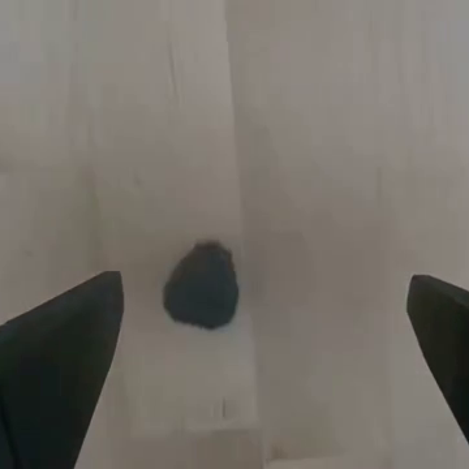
The off-center distance of the dark berry from the gripper centerline is 1.9 cm left.
Ignoring sideways offset, the dark berry is ahead of the fingertips along the approach axis by 3.1 cm.
